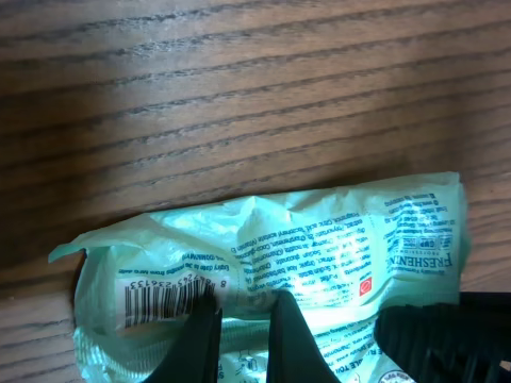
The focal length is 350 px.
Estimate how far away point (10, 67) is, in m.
0.078
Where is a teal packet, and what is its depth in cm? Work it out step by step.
Location: (361, 246)
Edge pixels: (75, 321), (460, 272)
Span in pixels = √((460 − 75)² + (321 − 272)²) = 388 px
True span ≈ 11.3 cm
Distance from the camera = focal length × true span ÷ span in pixels = 350 × 11.3 ÷ 388 = 10.2 cm
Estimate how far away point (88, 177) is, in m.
0.091
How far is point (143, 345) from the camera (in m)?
0.089
